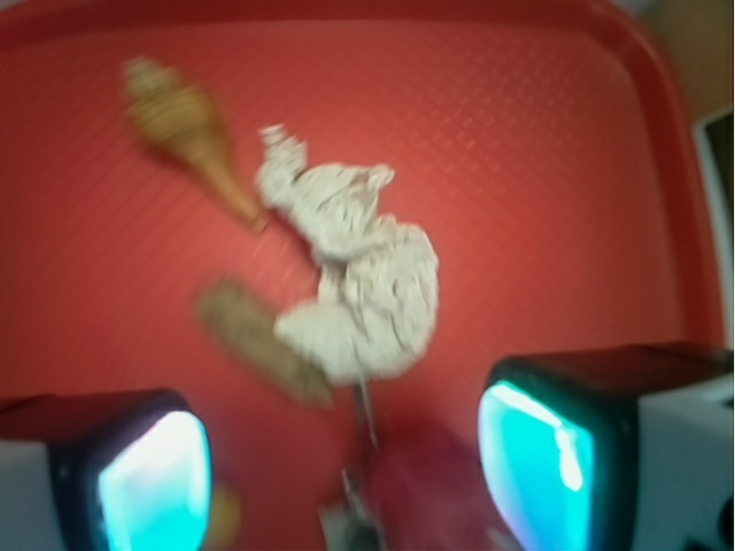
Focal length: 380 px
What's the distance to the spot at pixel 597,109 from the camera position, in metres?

About 0.181 m from the camera.

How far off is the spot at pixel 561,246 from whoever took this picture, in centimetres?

Looks like 17.2 cm.

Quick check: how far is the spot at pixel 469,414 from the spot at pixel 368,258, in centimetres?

Just about 8.2 cm.

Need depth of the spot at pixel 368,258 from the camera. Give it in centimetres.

That's 14.0 cm.

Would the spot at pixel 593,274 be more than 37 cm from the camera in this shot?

nope

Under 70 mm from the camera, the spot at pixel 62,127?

nope

